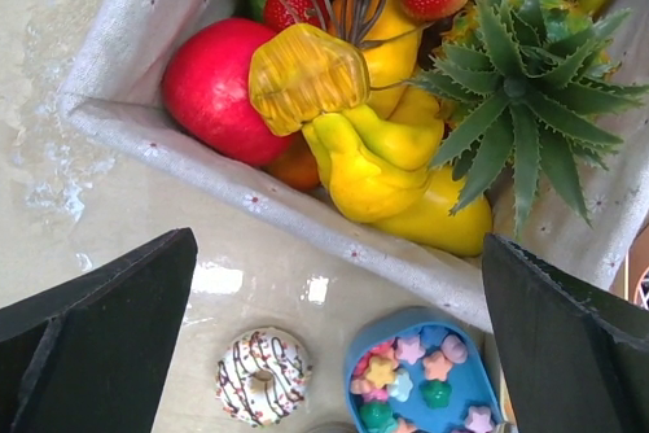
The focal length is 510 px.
the sprinkled doughnut at pixel (262, 376) how wide
Measure in millimetres. Roughly is fine. Return JSON.
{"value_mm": 69}
What's the depth of the blue tray in this frame, in millimetres? Roughly is fine. Return JSON.
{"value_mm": 401}
